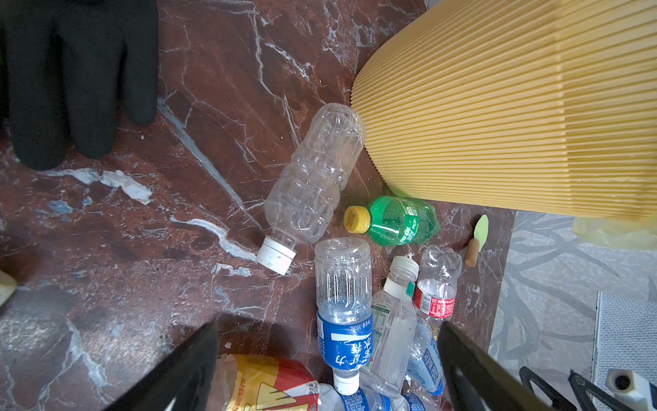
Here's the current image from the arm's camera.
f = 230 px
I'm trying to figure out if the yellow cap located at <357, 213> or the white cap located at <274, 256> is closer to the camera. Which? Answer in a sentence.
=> The closer one is the white cap.
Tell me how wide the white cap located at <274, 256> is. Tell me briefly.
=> The white cap located at <274, 256>: about 1.1 inches.
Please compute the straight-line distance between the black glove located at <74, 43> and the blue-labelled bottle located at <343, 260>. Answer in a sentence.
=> The distance is about 9.5 inches.
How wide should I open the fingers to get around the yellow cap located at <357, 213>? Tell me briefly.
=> Close to 1.2 inches.
